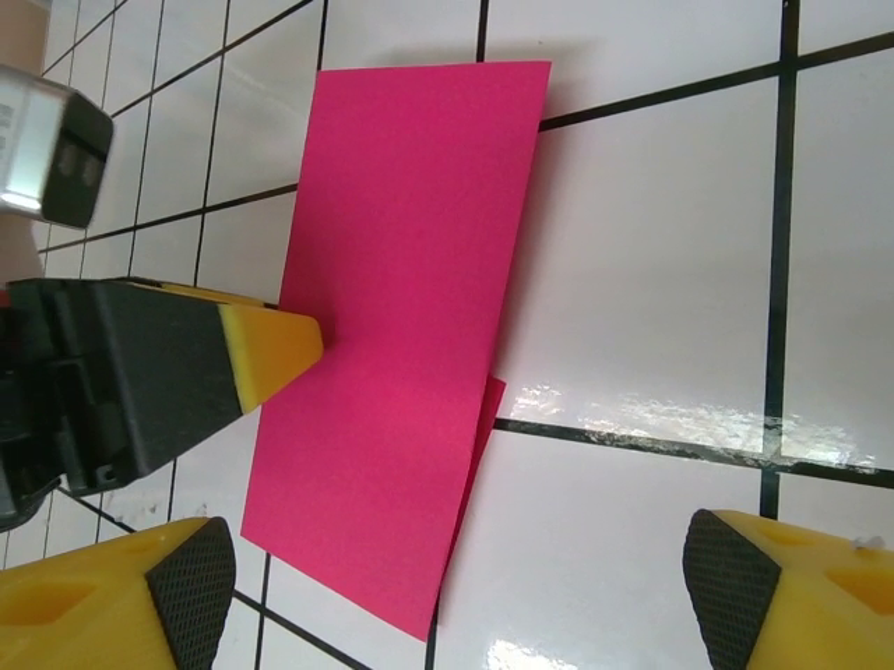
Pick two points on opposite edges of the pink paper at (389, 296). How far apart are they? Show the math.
True span ≈ 19.6 cm
Opposite edges: (331, 588), (435, 68)
Apparent span = √((435 − 331)² + (588 − 68)²) = 530 px
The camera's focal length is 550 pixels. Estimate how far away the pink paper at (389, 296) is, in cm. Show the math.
Depth = focal length × true span ÷ apparent span = 550 × 19.6 ÷ 530 = 20.3 cm
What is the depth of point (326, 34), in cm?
26.7
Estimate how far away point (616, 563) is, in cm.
15.3
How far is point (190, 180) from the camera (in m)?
0.342
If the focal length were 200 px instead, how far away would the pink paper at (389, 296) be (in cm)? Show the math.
Depth = focal length × true span ÷ apparent span = 200 × 19.6 ÷ 530 = 7.4 cm
